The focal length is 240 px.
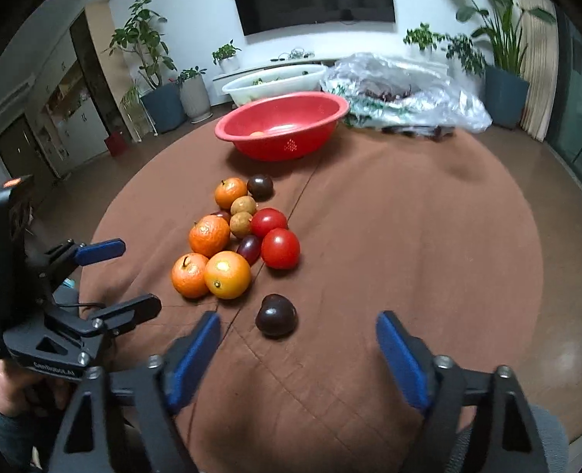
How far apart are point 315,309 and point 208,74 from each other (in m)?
2.520

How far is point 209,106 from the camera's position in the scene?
2094 millimetres

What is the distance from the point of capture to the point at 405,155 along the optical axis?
11.04 inches

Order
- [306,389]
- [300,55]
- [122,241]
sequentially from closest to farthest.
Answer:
[306,389] < [122,241] < [300,55]

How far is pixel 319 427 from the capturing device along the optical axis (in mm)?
108

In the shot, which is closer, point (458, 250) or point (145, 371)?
point (145, 371)

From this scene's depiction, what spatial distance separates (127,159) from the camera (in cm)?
206.7

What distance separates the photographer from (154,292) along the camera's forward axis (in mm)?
200

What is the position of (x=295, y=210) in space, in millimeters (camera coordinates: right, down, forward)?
(4, -26, 239)

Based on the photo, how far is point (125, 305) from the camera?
118mm

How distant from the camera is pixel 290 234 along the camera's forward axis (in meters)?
0.182

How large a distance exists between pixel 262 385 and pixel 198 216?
7.87 inches

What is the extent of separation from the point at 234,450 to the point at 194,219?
0.236 metres

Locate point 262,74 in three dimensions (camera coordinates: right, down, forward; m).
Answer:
(-0.076, -0.418, 0.506)

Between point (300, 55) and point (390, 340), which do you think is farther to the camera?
point (300, 55)

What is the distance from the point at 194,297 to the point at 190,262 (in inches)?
1.18

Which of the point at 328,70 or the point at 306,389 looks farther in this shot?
the point at 328,70

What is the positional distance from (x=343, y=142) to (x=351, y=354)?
0.939ft

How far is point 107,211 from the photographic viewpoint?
1.148 ft

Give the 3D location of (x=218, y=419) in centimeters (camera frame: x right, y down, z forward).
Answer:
(-5.0, 12.1, 11.9)

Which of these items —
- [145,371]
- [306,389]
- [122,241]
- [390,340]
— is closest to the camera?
[145,371]

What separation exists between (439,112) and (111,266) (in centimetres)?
45.8

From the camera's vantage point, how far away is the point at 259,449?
102 millimetres
